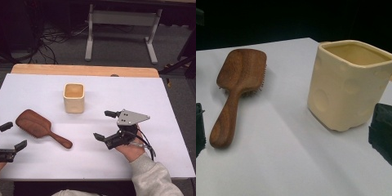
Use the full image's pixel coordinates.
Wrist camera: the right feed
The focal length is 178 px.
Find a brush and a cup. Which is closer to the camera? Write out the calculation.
Brush: pixel (239, 77), depth ≈ 30.6 cm
Cup: pixel (348, 86), depth ≈ 21.2 cm
Compare the depths: 21.2 < 30.6
Closer to the camera: cup
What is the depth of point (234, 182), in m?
0.198
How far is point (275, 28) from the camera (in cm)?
93.6
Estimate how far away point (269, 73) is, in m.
0.402
